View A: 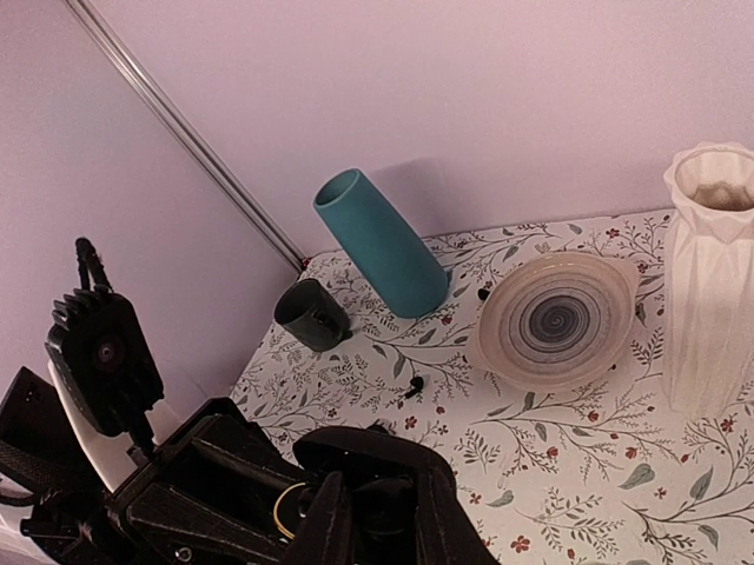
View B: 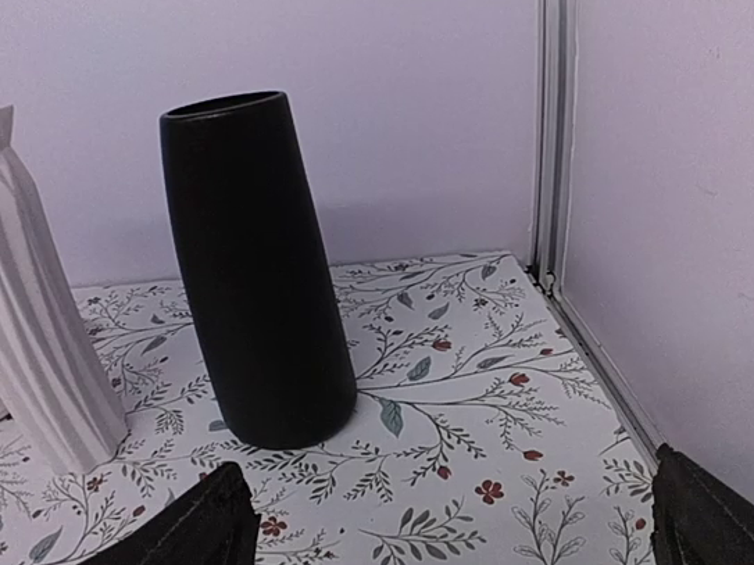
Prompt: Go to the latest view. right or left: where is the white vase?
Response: left

